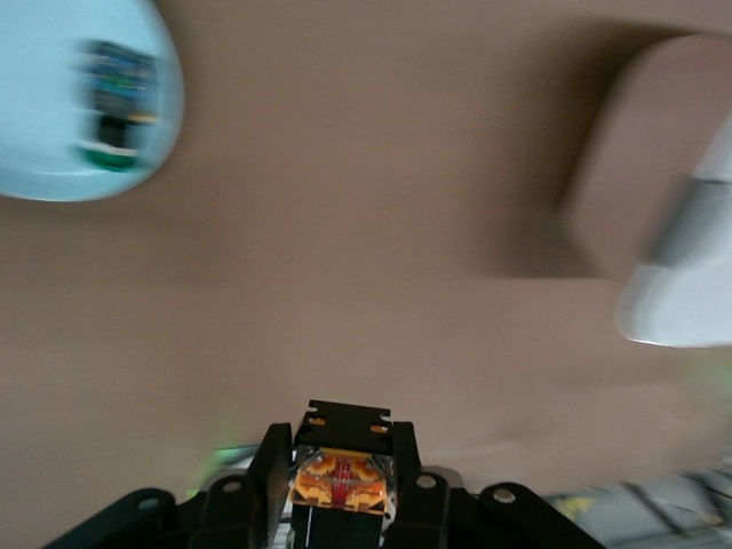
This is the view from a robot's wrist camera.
From the lens, the point at [698, 440] is about 87.2 centimeters away.
Seen from the camera, the point at [391, 60] lies at a depth of 33.2 centimeters.
Between the point at [455, 523] and the point at [517, 129], the greater distance from the camera belongs to the point at [517, 129].
distance from the point at [698, 440] to the point at [623, 70] is roughly 83.0 centimeters
The photo places the point at [54, 256] at a depth of 37.2 centimeters.
When the point at [493, 323] and the point at [623, 70] are compared by distance to the camera, the closer is the point at [623, 70].
